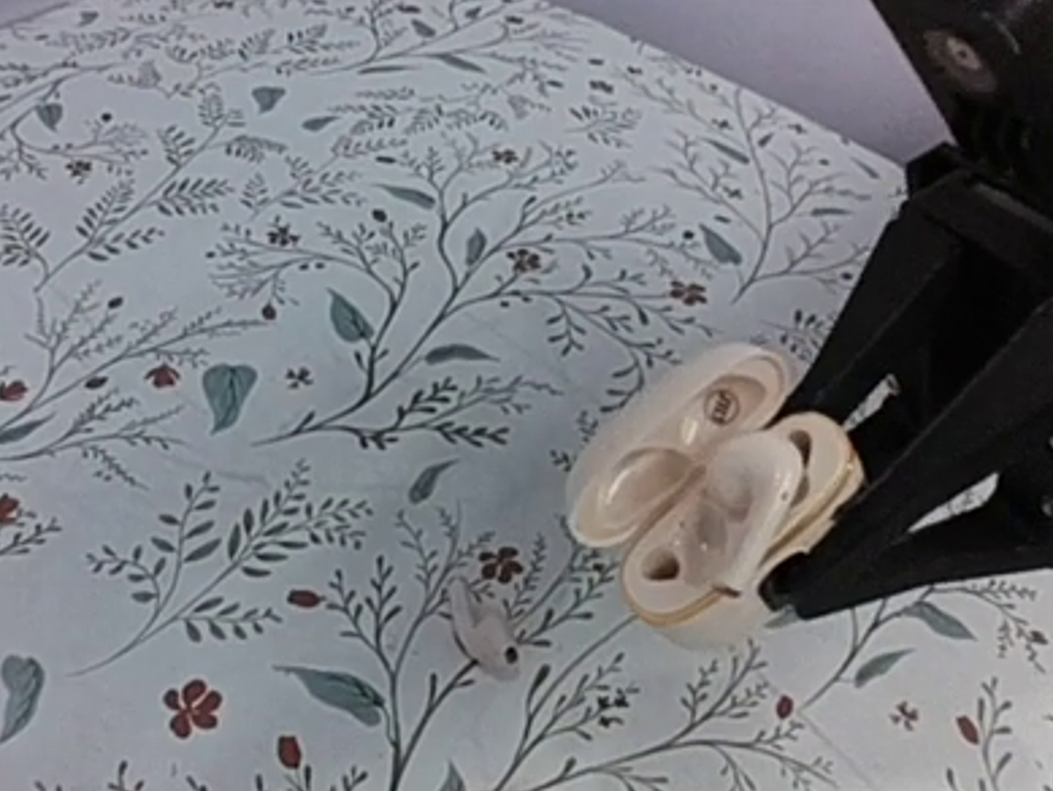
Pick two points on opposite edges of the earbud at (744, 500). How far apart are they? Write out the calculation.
Physical size ~ 2.9 cm
Edge pixels: (714, 582), (770, 435)
Size in pixels = sqrt((770 - 714)**2 + (582 - 435)**2) = 157 px
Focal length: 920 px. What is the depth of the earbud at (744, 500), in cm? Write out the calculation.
Distance from the camera = focal length * physical size / size in pixels = 920 * 2.9 / 157 = 17.0 cm
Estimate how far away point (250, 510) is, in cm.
28.4
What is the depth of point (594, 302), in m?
0.390
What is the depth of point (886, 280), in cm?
18.7
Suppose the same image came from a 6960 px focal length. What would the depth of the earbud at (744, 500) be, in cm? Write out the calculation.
Distance from the camera = focal length * physical size / size in pixels = 6960 * 2.9 / 157 = 128.6 cm
